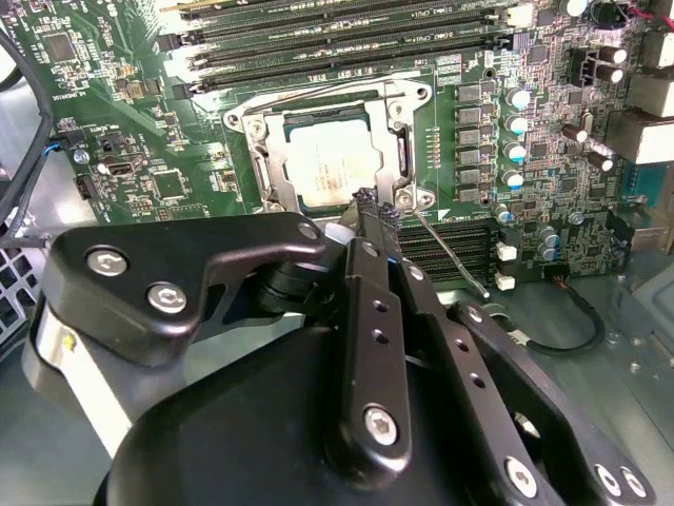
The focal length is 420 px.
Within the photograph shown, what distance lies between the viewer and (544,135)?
20.7cm

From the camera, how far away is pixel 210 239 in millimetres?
92

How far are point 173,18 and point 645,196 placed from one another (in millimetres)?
247

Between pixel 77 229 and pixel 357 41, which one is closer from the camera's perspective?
pixel 77 229

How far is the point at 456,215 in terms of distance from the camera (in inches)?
9.12

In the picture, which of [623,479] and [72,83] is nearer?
[623,479]

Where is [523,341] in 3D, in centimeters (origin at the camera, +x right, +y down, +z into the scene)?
(9.8, 4.7, 21.6)

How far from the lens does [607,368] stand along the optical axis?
19.2cm

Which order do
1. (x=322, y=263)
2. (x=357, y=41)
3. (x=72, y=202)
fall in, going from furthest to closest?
1. (x=72, y=202)
2. (x=357, y=41)
3. (x=322, y=263)

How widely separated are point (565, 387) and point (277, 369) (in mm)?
169

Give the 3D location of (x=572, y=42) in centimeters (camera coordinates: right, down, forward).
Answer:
(10.7, -9.4, 18.6)

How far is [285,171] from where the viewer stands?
8.49 inches

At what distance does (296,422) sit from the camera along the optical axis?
0.07m

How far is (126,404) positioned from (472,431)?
56 millimetres

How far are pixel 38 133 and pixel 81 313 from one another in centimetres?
17.3

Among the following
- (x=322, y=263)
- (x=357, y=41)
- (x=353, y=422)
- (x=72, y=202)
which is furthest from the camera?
(x=72, y=202)

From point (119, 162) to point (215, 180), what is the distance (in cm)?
4.8

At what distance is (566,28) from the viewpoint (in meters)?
0.18

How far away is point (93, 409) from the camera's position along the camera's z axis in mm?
68

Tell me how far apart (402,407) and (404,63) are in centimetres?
16.9

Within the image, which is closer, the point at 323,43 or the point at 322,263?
the point at 322,263

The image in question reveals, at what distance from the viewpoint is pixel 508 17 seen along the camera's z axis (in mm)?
169

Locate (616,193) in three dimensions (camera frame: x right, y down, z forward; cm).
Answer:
(15.0, -3.1, 22.1)
